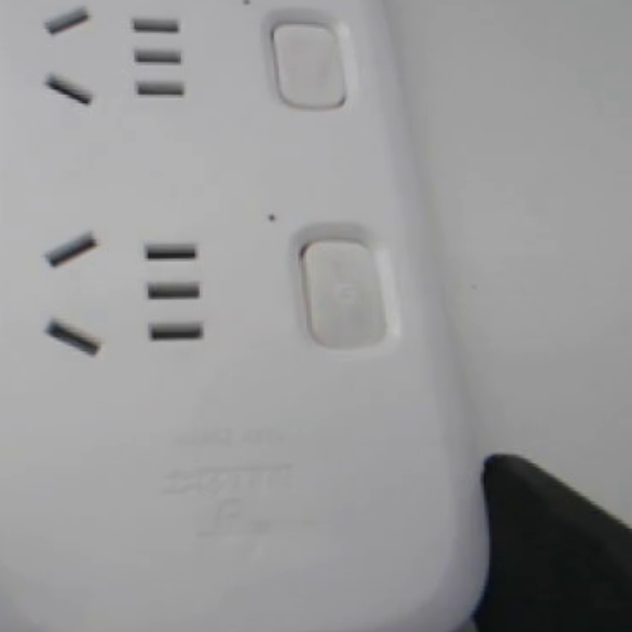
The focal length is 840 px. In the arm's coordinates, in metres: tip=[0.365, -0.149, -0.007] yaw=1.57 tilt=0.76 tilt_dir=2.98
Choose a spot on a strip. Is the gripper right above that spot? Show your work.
Strip: at (204, 381)
Where the gripper would land: (227, 550)
Error right in the image: about -0.005 m
Error up in the image: about 0.022 m
Image right, in the arm's axes = (cos(yaw), sin(yaw)) = (cos(1.57), sin(1.57)) = (0.001, 1.000)
Image up, in the arm's axes = (-sin(yaw), cos(yaw)) = (-1.000, 0.001)
Move = error right * image right + error up * image up = -0.005 * (0.001, 1.000) + 0.022 * (-1.000, 0.001) = (-0.022, -0.005) m
Goal = tip + move = (0.365, -0.149) + (-0.022, -0.005) = (0.343, -0.154) m
Length of the move = sqrt((-0.022)^2 + (-0.005)^2) = 0.023 m
Lined up (within 0.02 m)? 0.023 >= 0.02, so no
